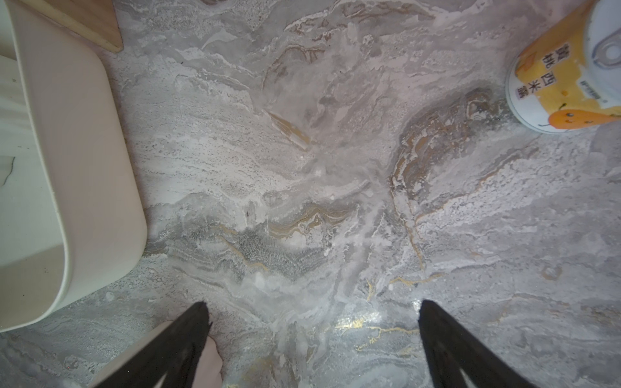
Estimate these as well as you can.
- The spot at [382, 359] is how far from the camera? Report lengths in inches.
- 7.8 in
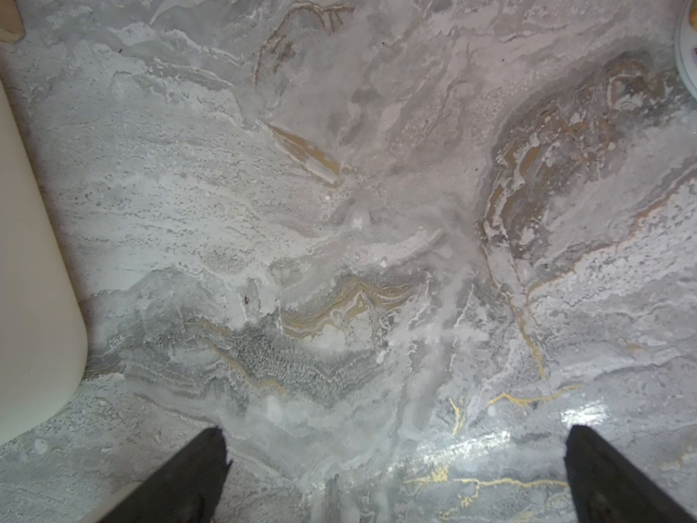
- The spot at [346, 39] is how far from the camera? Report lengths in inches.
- 7.2 in
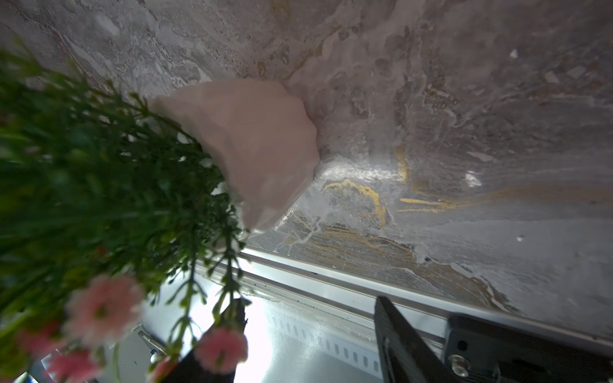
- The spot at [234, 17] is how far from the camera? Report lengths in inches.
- 5.8 in
